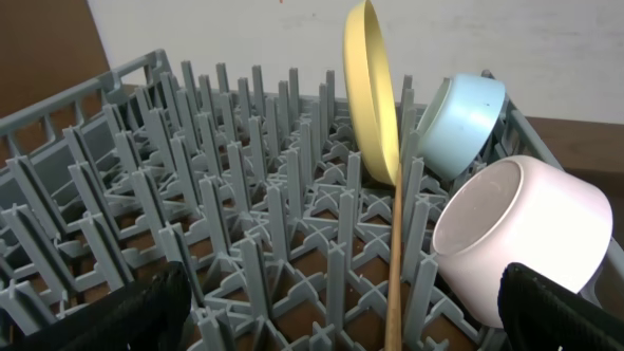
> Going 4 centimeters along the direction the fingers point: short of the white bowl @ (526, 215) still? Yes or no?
yes
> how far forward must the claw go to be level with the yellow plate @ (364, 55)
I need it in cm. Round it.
21 centimeters
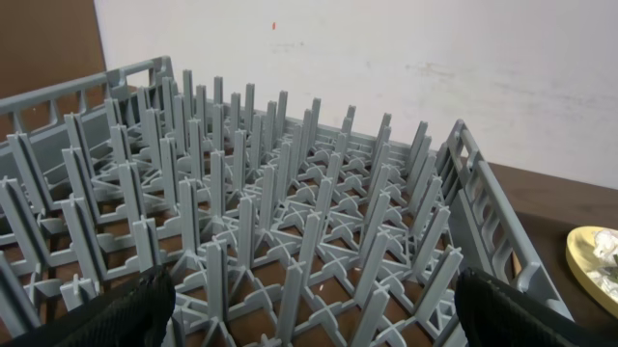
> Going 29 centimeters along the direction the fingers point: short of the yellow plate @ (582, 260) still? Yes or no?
no
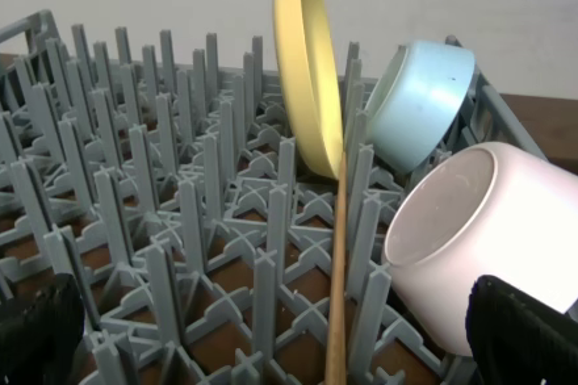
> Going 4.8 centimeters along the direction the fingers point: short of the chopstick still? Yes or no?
yes
